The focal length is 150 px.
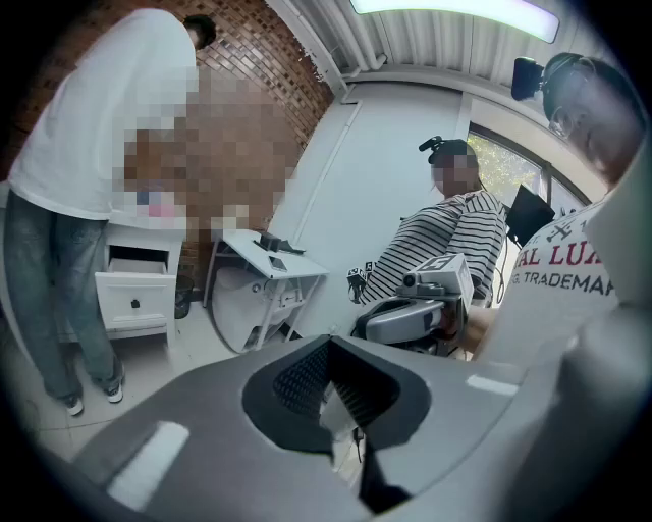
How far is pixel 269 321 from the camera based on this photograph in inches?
34.19

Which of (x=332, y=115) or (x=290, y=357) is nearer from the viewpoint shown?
(x=290, y=357)

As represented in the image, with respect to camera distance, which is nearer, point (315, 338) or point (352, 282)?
point (315, 338)

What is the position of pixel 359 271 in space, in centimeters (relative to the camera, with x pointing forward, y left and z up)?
(88.5, -18.0, -8.1)

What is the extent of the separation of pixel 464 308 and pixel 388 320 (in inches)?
4.54

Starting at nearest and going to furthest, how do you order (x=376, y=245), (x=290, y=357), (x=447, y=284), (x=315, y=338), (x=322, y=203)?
(x=290, y=357)
(x=315, y=338)
(x=447, y=284)
(x=376, y=245)
(x=322, y=203)

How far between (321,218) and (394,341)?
1378 millimetres

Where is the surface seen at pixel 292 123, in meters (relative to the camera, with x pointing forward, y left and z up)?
(1.346, 0.388, 1.470)

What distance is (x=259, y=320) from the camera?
0.845 m

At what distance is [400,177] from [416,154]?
0.292 metres

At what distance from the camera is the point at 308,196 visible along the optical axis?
1.524 m

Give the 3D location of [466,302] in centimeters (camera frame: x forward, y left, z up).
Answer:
(15.7, -18.0, -5.8)

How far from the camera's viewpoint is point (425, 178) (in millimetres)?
1071

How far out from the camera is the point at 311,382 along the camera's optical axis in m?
0.079

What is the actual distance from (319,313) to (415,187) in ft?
4.485

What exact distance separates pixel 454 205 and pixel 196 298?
6.105 feet

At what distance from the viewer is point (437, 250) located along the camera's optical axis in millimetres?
432

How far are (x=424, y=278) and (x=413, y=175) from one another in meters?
1.304

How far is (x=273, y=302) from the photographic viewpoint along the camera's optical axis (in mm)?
858

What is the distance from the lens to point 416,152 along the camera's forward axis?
1.107 meters

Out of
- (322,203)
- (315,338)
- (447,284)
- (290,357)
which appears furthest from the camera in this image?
(322,203)

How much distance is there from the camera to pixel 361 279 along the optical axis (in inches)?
34.00

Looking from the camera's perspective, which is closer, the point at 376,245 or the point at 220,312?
the point at 220,312
